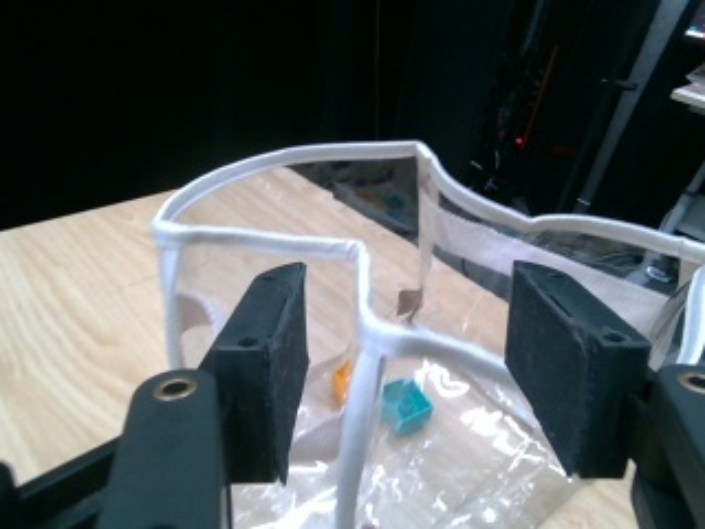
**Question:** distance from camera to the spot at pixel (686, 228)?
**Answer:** It's roughly 165.7 cm from the lens.

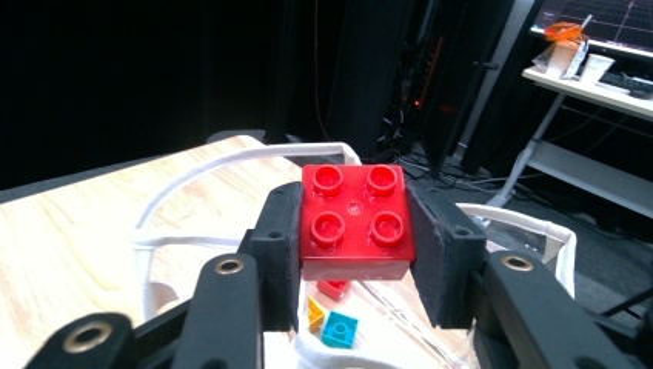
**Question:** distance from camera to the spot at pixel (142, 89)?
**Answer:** It's roughly 126.3 cm from the lens.

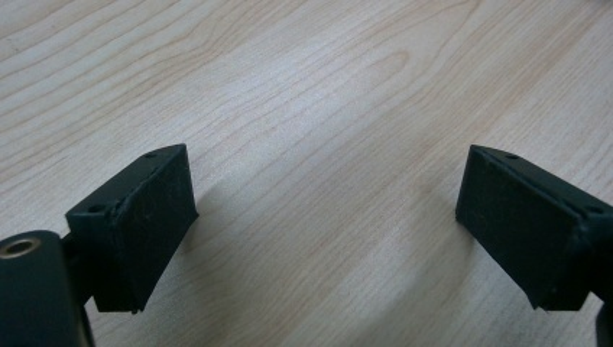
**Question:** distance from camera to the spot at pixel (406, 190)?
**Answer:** It's roughly 10.5 cm from the lens.

